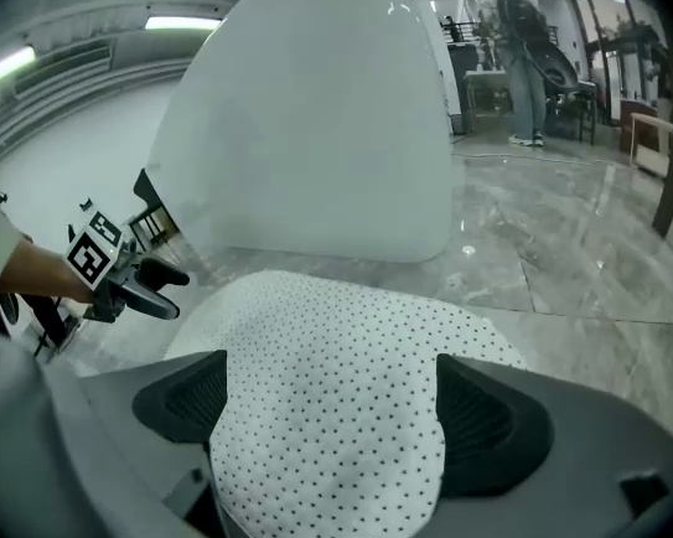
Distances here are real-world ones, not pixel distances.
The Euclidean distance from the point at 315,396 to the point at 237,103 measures 515 mm.
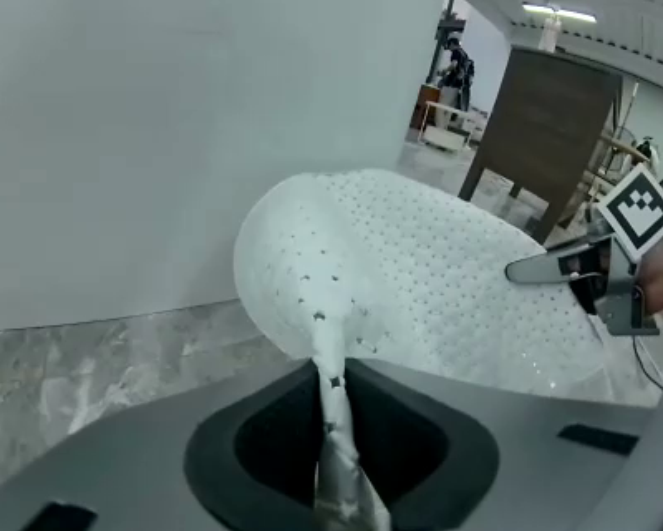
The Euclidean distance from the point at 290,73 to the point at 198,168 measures 159 mm.
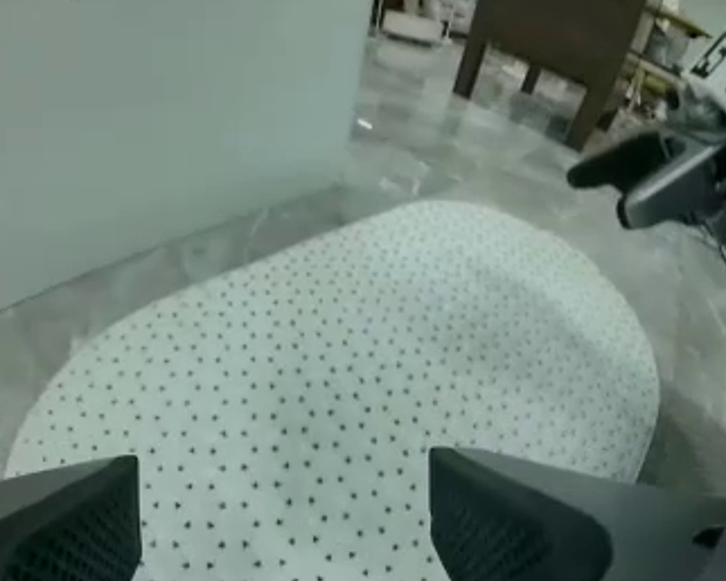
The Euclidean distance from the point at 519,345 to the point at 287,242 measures 256 mm.
